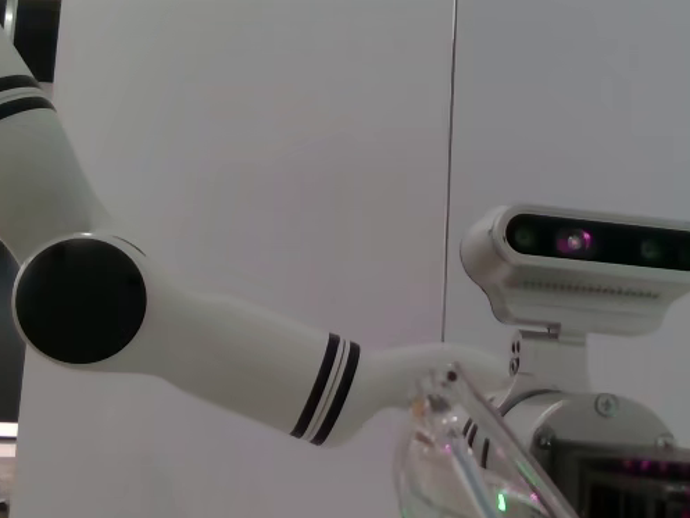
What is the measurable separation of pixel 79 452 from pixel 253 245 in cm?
22.3

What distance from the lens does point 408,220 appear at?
73.6cm

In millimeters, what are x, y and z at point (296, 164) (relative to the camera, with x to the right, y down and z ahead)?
(-43, -83, 739)

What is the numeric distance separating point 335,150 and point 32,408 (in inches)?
13.18

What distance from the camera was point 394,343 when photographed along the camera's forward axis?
72.4 cm

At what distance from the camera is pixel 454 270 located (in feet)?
2.401

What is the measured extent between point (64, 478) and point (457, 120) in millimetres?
452

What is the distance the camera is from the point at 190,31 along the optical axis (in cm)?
74.8

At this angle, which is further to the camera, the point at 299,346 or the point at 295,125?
the point at 295,125

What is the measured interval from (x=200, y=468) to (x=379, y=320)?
0.638 ft

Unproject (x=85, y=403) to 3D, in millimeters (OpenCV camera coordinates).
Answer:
(-217, 121, 718)

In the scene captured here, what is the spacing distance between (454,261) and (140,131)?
0.973 ft

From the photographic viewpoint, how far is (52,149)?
1.288ft

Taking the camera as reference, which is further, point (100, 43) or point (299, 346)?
point (100, 43)

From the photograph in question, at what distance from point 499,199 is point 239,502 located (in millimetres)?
341

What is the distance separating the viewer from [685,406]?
2.387 feet

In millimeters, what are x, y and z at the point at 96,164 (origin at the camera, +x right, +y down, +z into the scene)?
(-214, -82, 736)

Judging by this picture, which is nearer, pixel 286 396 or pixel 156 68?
pixel 286 396

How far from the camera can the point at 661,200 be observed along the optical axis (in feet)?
2.438

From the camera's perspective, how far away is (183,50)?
29.40 inches

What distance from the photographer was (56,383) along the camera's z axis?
2.360 ft
